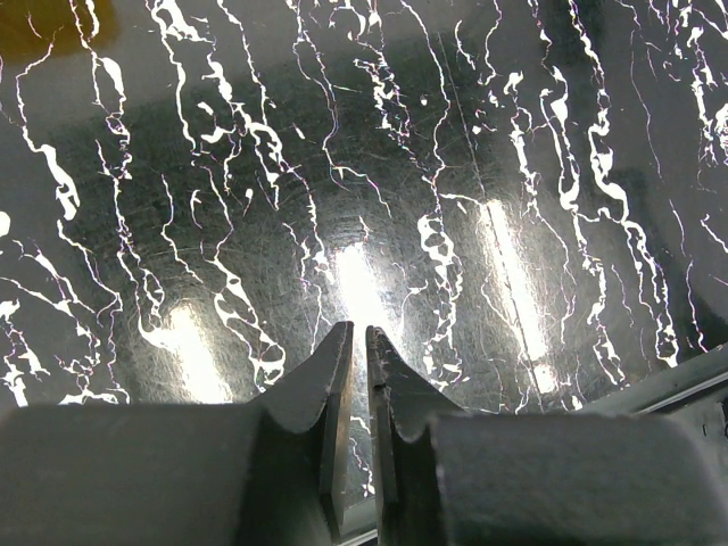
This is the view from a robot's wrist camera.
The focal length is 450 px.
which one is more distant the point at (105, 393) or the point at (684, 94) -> The point at (684, 94).
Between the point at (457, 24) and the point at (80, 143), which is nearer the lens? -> The point at (80, 143).
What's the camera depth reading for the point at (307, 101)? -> ~33.3 cm.
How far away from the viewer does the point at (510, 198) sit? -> ~36.9 cm.
